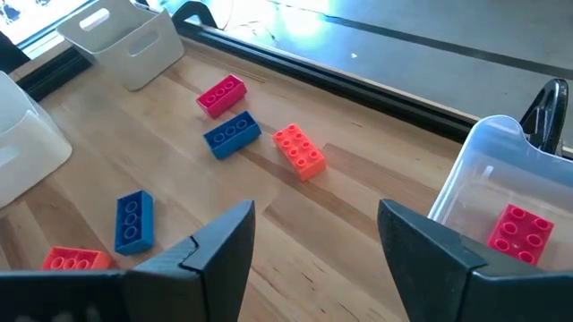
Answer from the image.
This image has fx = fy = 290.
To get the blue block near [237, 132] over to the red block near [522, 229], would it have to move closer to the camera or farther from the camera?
Closer
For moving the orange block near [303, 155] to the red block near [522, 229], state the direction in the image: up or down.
Down
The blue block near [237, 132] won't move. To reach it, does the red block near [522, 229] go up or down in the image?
Up
